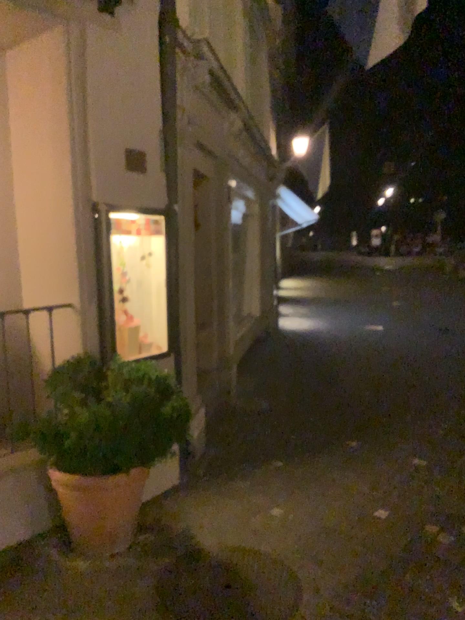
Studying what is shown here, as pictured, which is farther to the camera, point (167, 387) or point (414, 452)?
point (414, 452)

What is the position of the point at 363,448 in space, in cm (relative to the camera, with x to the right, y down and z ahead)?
(114, 125, 450)

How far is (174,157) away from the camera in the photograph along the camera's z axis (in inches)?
139

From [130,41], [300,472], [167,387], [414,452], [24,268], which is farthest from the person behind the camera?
[414,452]

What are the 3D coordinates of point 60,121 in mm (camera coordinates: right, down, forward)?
(-1024, -1090, 3123)

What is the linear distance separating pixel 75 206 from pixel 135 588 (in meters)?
2.09

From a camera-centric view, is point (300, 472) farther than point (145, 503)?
Yes

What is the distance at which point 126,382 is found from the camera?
2734mm

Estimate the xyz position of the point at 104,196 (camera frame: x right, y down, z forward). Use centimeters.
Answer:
(-77, -64, 314)

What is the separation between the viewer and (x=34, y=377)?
11.4ft

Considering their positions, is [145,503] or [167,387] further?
[145,503]

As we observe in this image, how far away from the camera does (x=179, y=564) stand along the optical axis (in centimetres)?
274

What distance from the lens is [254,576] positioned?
2648 mm

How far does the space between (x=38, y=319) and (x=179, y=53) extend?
2.04m

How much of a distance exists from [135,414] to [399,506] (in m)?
2.00

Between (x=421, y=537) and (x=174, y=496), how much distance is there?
5.22 ft

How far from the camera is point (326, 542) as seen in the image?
9.77 feet

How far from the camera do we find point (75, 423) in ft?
8.00

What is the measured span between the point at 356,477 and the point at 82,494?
6.94 feet

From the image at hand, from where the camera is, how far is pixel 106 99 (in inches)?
124

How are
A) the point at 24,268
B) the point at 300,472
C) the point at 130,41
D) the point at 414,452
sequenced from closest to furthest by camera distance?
1. the point at 130,41
2. the point at 24,268
3. the point at 300,472
4. the point at 414,452

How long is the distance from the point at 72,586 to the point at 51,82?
2787 mm

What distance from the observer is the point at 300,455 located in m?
4.35
